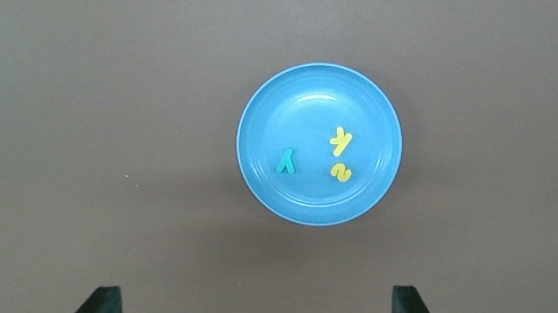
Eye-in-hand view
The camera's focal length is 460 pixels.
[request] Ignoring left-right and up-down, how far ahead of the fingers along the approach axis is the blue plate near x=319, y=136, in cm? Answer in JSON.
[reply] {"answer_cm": 40.4}
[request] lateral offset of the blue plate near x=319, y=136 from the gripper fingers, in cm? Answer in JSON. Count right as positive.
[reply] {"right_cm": 4.9}
